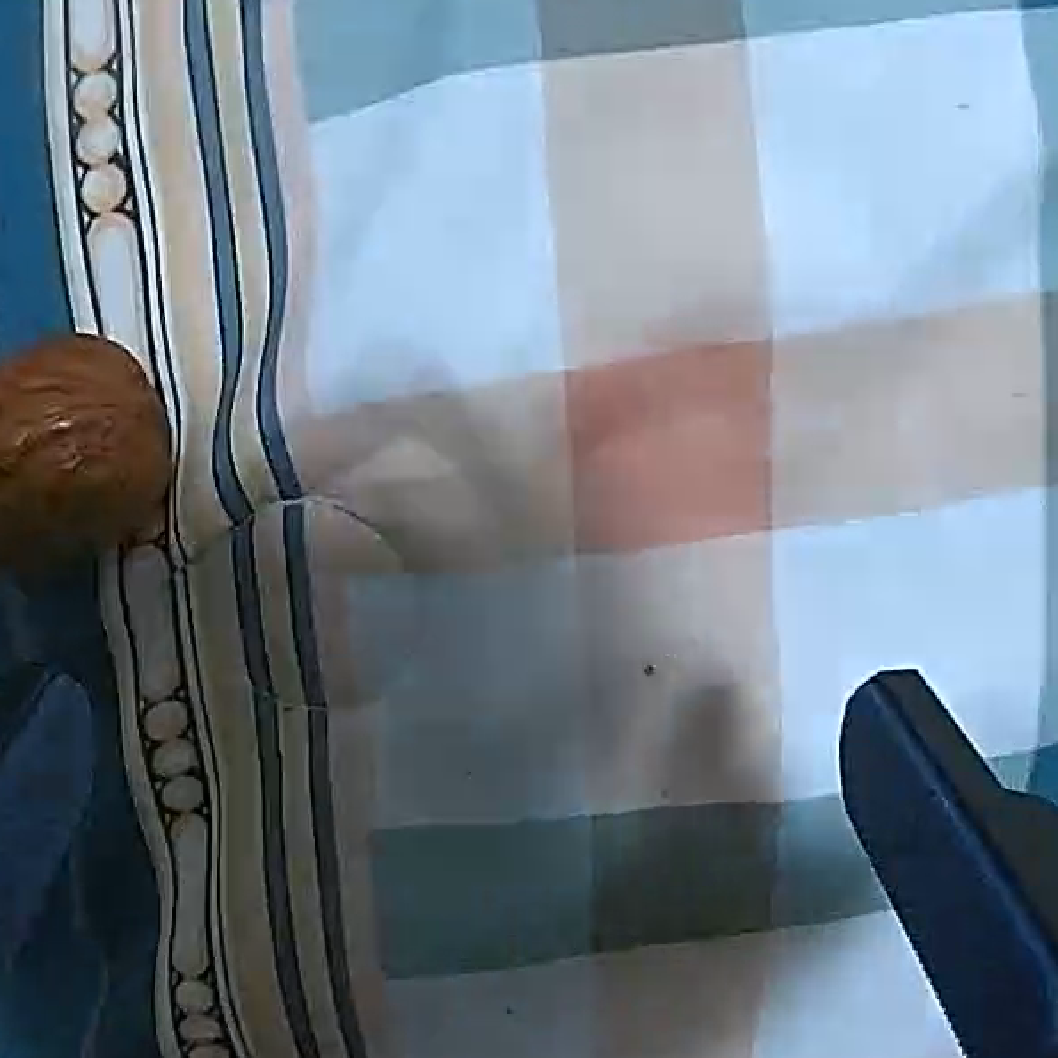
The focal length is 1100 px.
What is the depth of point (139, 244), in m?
0.168
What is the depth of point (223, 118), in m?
0.164
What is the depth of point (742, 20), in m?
0.154
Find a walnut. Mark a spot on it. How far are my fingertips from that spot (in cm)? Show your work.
Where the fingertips would meet: at (471, 687), depth ≈ 12.9 cm
Walnut: at (47, 456), depth ≈ 14.9 cm
Ahead = object depth − fingertip depth = 14.9 − 12.9 = 2.0 cm
Right of the fingertips ≈ -6.1 cm
Down from the fingertips ≈ -2.6 cm
Total distance = √(ahead² + right² + down²) = √(2.0² + (-6.1)² + (-2.6)²) = 6.9 cm
